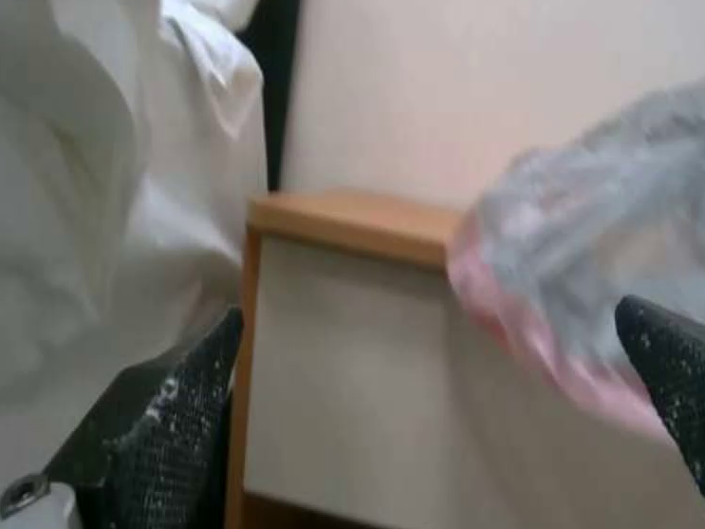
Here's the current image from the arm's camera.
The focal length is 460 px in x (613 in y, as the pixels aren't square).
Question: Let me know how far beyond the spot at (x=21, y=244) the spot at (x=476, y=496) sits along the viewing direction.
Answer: It's 15.8 centimetres deeper.

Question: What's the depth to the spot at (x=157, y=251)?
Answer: That's 33.0 centimetres.

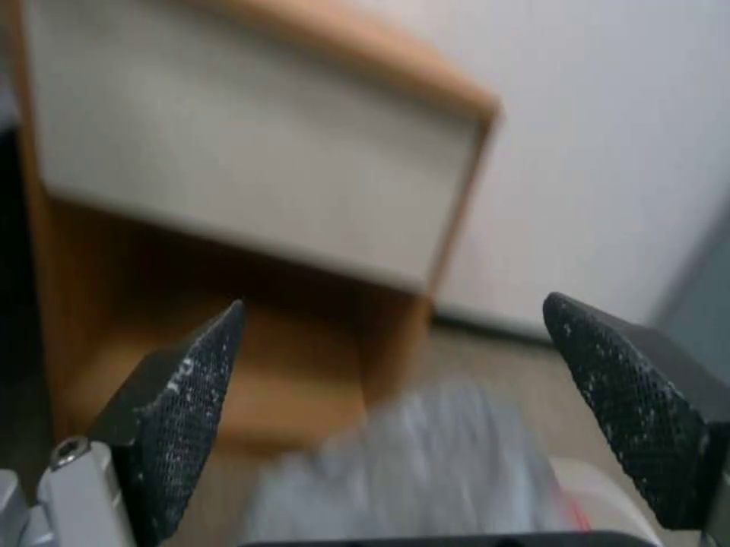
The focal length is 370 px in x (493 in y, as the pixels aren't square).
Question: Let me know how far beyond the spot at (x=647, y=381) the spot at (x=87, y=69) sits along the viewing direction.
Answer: It's 20.4 centimetres deeper.

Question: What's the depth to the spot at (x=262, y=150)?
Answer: That's 33.2 centimetres.

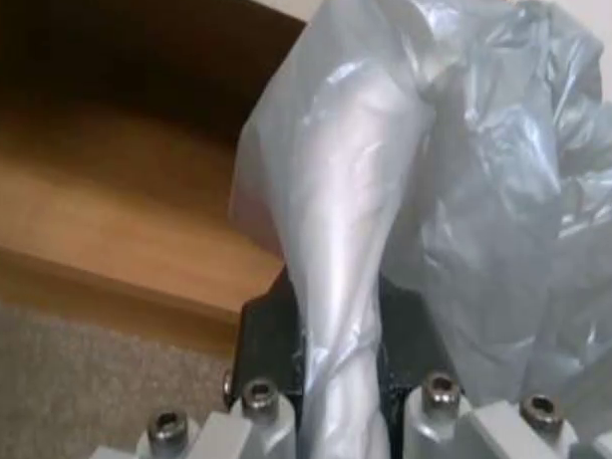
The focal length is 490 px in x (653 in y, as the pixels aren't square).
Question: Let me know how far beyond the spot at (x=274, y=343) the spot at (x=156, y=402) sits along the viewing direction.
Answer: It's 31.1 centimetres deeper.

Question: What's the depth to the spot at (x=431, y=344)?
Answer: That's 11.4 centimetres.

